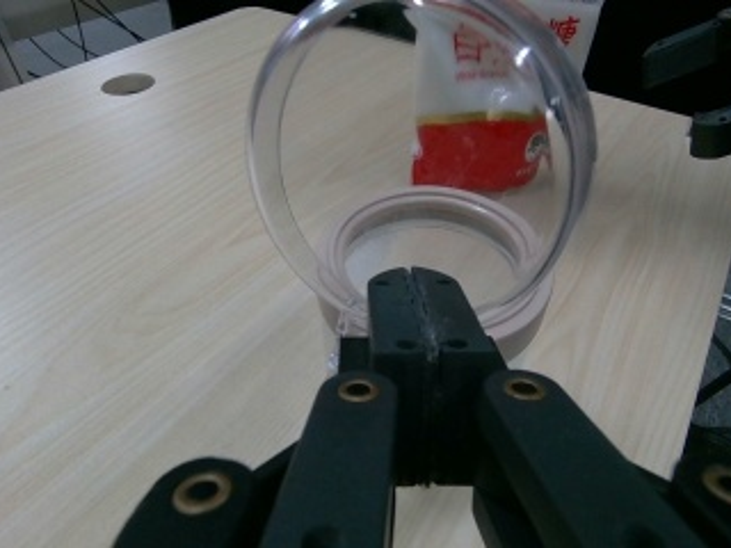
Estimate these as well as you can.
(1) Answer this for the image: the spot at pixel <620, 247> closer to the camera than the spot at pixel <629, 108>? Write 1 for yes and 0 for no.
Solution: 1
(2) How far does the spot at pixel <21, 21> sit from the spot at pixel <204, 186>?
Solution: Approximately 156.2cm
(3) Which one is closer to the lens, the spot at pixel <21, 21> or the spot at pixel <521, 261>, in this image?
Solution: The spot at pixel <521, 261>
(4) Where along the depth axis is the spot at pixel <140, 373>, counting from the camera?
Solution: Approximately 24.0cm
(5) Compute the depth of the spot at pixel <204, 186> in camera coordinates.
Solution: Approximately 35.1cm
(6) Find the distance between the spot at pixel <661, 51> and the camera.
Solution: Approximately 27.5cm
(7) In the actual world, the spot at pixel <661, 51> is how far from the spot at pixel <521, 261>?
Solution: Approximately 19.5cm
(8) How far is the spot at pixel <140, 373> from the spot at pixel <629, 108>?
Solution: Approximately 45.8cm
